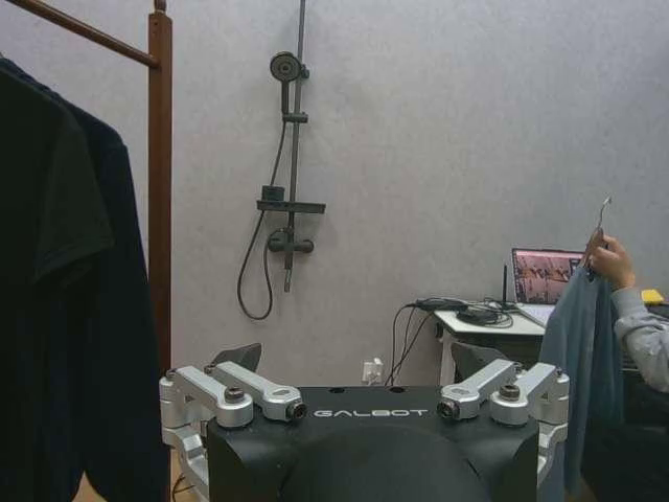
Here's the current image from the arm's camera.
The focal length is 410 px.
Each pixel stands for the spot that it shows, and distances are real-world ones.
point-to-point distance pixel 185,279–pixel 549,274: 1.48 m
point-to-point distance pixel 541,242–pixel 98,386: 1.75 m
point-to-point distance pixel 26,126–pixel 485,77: 1.68 m
